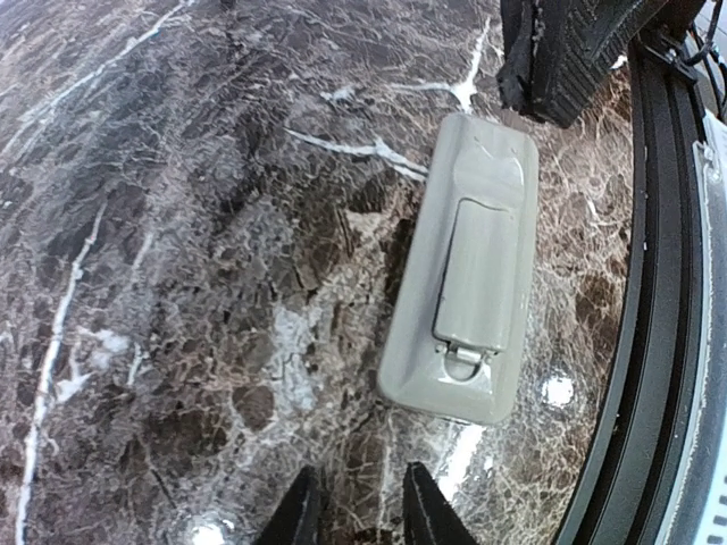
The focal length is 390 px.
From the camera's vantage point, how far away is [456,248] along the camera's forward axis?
0.429 feet

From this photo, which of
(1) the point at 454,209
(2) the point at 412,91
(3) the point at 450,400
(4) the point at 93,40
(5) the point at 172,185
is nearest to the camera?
(3) the point at 450,400

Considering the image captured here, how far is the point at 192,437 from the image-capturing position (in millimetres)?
126

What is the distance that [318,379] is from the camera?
0.14 m

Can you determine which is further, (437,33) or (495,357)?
(437,33)

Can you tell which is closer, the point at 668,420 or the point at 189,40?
the point at 668,420

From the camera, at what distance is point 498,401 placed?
0.384 ft

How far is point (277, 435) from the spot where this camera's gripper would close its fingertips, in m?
0.05

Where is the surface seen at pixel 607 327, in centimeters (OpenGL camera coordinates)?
(11.3, -2.4, -14.8)

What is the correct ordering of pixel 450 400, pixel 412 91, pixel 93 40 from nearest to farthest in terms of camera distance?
pixel 450 400 < pixel 412 91 < pixel 93 40

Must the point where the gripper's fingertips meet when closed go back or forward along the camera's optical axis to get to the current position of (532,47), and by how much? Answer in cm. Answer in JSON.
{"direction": "back", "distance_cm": 3.4}

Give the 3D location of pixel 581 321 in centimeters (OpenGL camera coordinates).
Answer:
(9.8, -2.1, -14.8)

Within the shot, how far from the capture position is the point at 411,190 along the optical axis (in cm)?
16.8

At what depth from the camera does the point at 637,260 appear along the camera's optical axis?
0.528ft

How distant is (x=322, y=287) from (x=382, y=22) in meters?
0.19

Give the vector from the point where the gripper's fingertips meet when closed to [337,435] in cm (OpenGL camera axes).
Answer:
(-0.8, -0.3, -3.7)

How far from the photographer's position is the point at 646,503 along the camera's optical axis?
117 millimetres

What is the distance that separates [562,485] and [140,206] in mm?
218

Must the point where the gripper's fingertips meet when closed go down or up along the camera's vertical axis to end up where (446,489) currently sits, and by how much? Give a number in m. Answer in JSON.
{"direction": "down", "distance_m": 0.023}

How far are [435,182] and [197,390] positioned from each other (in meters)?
0.12

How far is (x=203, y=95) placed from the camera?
0.19m

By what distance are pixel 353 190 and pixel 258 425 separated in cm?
10.3

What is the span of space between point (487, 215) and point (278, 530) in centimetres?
12.1

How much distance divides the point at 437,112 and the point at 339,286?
0.11m

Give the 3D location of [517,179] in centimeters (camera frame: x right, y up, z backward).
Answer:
(6.6, 3.8, -14.5)

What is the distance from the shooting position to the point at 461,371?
0.12 meters

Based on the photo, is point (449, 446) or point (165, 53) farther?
point (165, 53)
